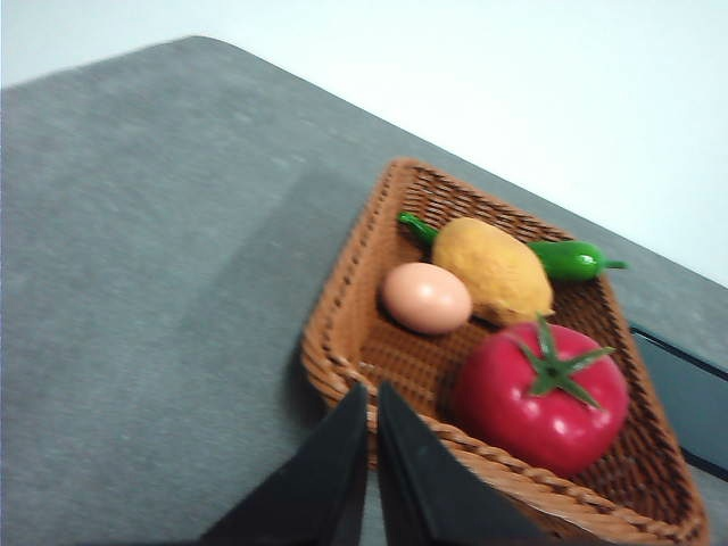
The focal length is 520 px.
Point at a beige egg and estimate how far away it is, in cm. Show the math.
Position in the image: (425, 297)
Opposite edges: (385, 279), (467, 320)
Span in the image = sqrt((467 - 385)^2 + (320 - 279)^2) = 92 px
Actual span ≈ 5.8 cm
Depth = focal length * actual span / span in the image = 520 * 5.8 / 92 = 32.8 cm
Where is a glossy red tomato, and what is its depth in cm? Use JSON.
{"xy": [540, 395], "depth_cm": 23.4}
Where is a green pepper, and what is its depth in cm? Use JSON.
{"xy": [565, 258], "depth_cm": 39.8}
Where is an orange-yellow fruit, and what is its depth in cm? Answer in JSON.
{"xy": [491, 270], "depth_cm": 34.5}
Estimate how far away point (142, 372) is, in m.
0.240
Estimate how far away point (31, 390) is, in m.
0.211
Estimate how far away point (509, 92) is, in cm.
66.8
